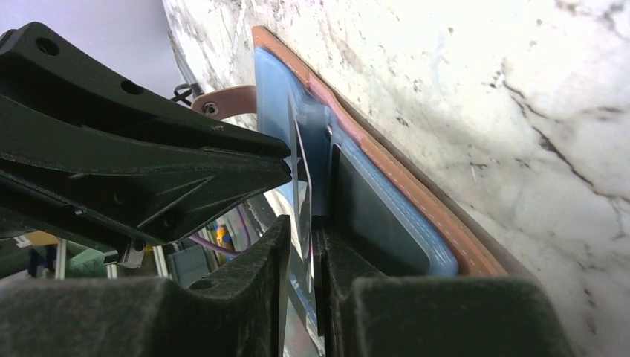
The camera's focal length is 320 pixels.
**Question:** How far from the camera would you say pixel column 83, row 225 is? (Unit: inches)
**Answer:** about 6.1 in

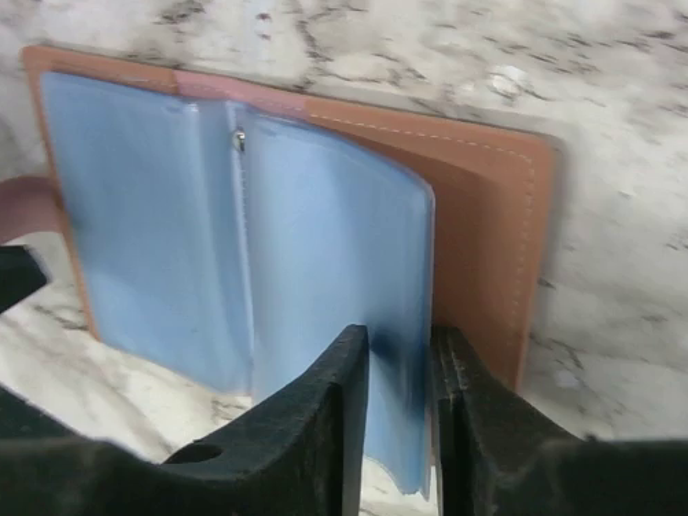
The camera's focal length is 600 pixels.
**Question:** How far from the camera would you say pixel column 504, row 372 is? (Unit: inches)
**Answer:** about 5.8 in

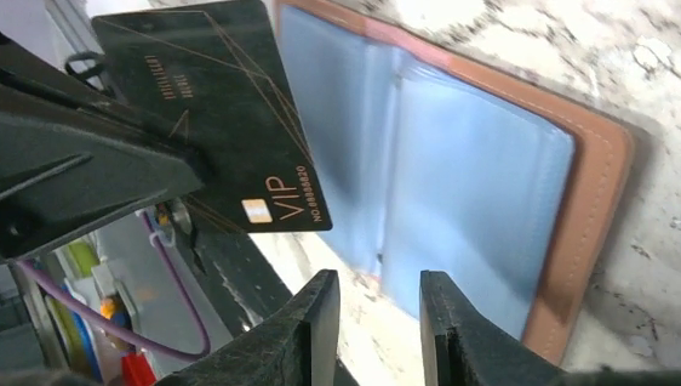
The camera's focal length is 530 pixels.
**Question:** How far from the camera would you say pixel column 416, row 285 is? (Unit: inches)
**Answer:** about 7.4 in

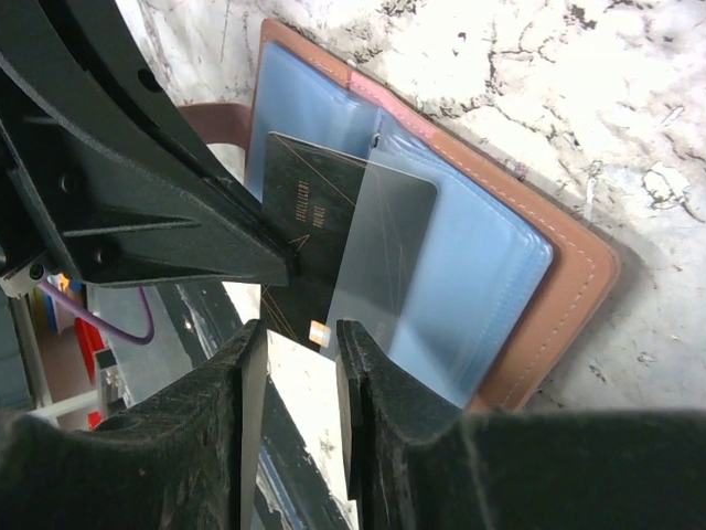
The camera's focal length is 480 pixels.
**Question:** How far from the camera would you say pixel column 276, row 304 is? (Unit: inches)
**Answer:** about 7.2 in

